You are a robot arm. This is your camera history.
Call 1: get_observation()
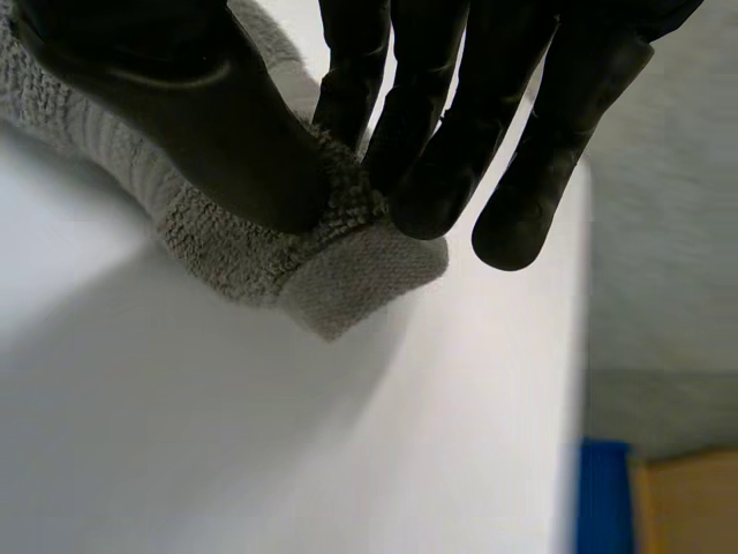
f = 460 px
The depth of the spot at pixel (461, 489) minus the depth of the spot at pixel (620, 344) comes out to -525mm.
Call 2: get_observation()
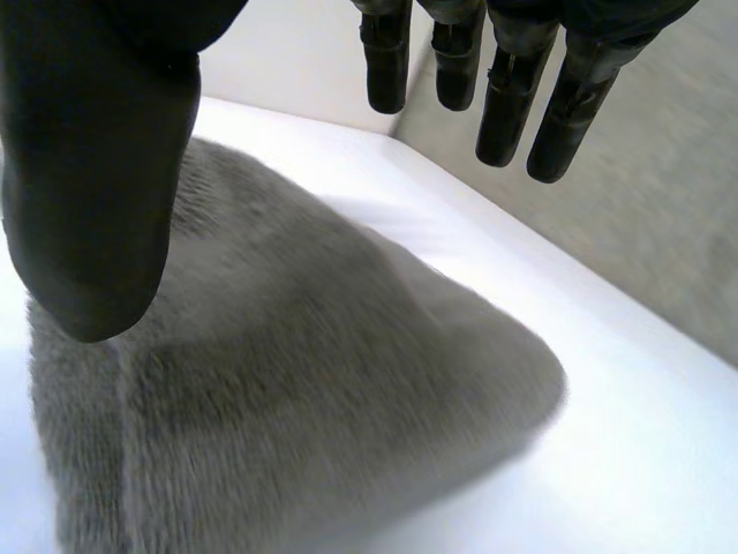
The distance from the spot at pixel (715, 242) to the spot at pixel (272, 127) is 603mm.
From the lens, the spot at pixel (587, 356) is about 401mm away.
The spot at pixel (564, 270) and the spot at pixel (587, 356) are 223mm apart.
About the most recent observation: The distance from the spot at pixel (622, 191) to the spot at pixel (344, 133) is 456mm.
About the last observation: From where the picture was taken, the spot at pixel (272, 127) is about 661mm away.
